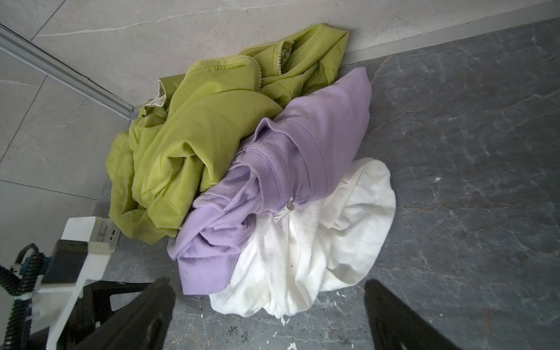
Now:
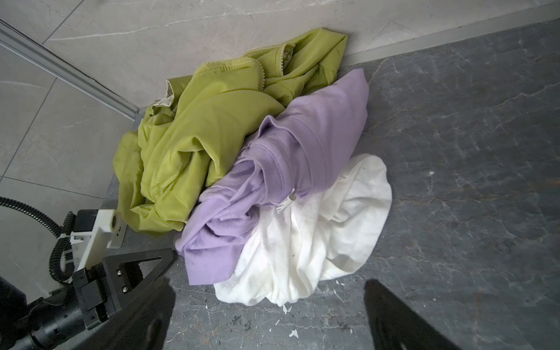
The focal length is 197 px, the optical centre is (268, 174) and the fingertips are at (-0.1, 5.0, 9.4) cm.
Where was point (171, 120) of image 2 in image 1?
[162, 121]
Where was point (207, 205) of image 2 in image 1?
[200, 214]
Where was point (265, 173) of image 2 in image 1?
[261, 181]
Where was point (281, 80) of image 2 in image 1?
[279, 79]
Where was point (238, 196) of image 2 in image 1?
[232, 205]
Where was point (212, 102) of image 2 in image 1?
[205, 103]
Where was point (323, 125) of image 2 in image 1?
[323, 128]
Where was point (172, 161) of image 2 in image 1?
[163, 167]
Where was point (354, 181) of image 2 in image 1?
[356, 186]
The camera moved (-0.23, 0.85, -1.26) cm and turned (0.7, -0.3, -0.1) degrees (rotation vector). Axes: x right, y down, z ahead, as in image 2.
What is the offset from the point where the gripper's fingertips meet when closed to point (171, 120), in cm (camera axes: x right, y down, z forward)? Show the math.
Match in image 1: (162, 121)
Lens distortion: small
Without the rotation = (162, 121) rotated by (-0.7, 0.3, 0.1) degrees = (164, 124)
Shift in x = 164 - 171 = -7 px, too small to triangulate
Estimated depth: about 26.9 cm
Right of the camera: about -13.3 cm
Down from the camera: about -7.0 cm
Offset = (right, down, depth) - fingertips = (-13.3, -7.0, 26.9) - (-0.1, 5.0, 9.4) = (-13.2, -12.0, 17.5) cm
Between the fingers? no
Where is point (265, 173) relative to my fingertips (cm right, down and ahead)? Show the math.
Match in image 1: (261, 181)
Lens distortion: small
Without the rotation = (261, 181) rotated by (-0.7, 0.3, 0.1) degrees = (262, 183)
Shift in y = 183 - 173 = 10 px
Pixels from centre = 183 - 174 = 9 px
Depth = (focal length * move down - pixels from centre * move ahead) / shift = (197 * 0.85 - 9 * (-1.26)) / 10 = (167.45 - (-11.34)) / 10 = 178.79 / 10 = 17.9 cm
Right of the camera = (x - centre x) * depth / focal length = (265 - 268) * 17.9 / 197 = -0.3 cm
Down from the camera = (y - centre y) * depth / focal length = (173 - 174) * 17.9 / 197 = -0.1 cm
Offset = (right, down, depth) - fingertips = (-0.3, -0.1, 17.9) - (-0.1, 5.0, 9.4) = (-0.2, -5.1, 8.5) cm
Between the fingers? no
